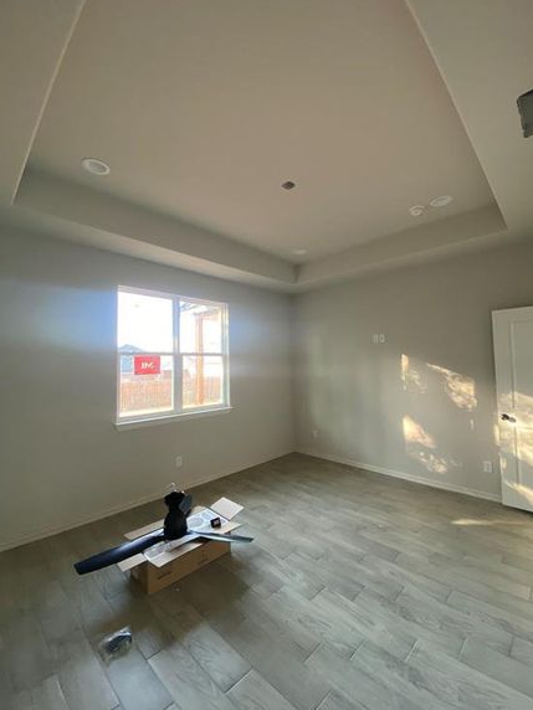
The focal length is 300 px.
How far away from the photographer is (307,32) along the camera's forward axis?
1.32 m

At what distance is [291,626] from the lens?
70.0 inches

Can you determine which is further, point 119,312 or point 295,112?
point 119,312

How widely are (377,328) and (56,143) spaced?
151 inches

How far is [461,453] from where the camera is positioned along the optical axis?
3476 millimetres

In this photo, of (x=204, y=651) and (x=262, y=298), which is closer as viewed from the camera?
(x=204, y=651)

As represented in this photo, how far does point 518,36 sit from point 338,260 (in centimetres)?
291

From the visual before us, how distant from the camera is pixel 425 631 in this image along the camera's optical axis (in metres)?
1.73

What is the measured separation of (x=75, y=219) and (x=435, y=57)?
2.65 m

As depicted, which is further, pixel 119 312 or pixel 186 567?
pixel 119 312

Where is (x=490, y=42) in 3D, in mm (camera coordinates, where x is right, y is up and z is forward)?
(890, 1246, 1145)

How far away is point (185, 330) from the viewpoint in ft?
13.0

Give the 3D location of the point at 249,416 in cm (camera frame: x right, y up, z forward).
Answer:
(-26, -92, 456)

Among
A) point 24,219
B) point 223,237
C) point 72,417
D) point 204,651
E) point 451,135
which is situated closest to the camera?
point 204,651

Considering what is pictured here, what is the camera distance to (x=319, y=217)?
3093 mm

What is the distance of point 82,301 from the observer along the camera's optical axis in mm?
3022

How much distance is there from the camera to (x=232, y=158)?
7.07 feet

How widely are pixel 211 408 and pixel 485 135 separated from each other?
12.3ft

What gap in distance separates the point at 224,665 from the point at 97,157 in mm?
3228

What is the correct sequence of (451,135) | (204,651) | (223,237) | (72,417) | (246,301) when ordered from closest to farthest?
(204,651)
(451,135)
(72,417)
(223,237)
(246,301)

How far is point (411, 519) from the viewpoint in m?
2.91

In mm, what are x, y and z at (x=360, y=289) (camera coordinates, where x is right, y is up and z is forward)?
(1392, 971, 4348)

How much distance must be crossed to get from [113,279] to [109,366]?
94 centimetres
